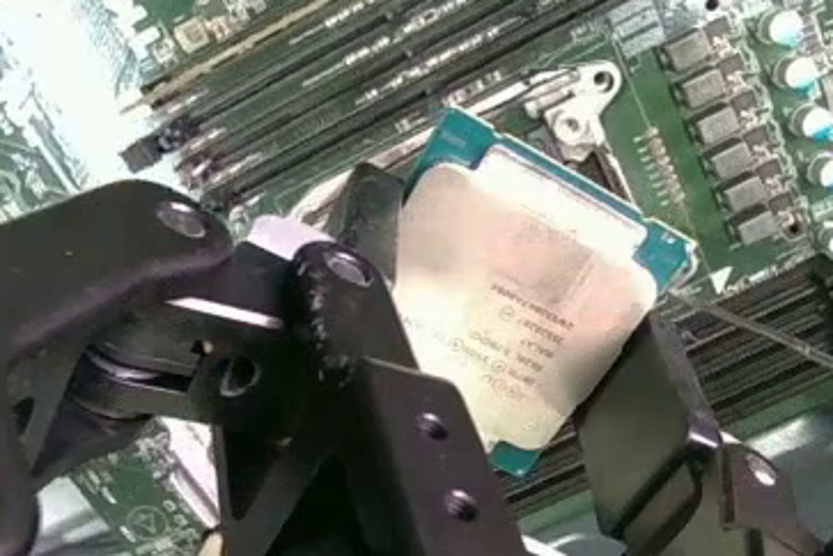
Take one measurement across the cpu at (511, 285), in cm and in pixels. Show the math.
Physical size ≈ 4.4 cm
Edge pixels: (404, 195), (608, 366)
Size in pixels = √((608 − 404)² + (366 − 195)²) = 266 px
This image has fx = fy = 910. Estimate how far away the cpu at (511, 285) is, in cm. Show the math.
Distance from the camera = focal length × physical size ÷ size in pixels = 910 × 4.4 ÷ 266 = 15.1 cm
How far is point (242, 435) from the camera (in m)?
0.109
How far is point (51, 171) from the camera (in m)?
0.239
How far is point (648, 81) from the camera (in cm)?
23.5
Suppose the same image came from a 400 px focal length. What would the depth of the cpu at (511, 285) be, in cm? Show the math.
Distance from the camera = focal length × physical size ÷ size in pixels = 400 × 4.4 ÷ 266 = 6.6 cm
